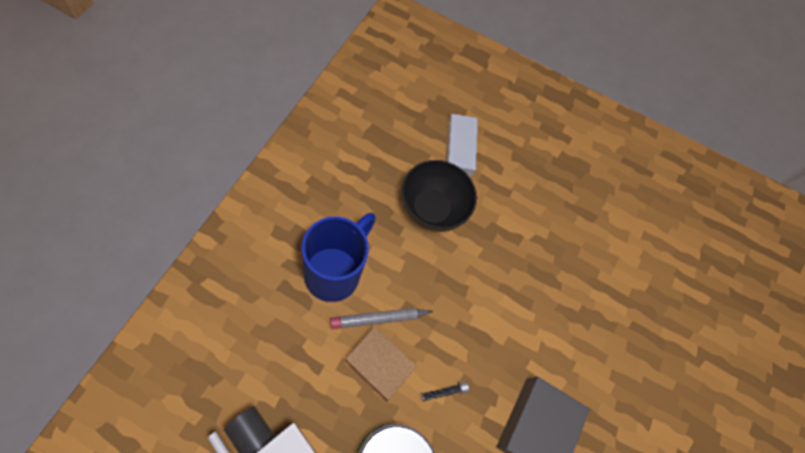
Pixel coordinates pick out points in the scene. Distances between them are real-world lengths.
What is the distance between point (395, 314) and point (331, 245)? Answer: 11.3 centimeters
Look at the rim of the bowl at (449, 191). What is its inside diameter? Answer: 9.0 centimeters
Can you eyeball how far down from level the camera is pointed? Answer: 66 deg
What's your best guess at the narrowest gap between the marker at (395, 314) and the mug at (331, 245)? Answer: 1.9 centimeters
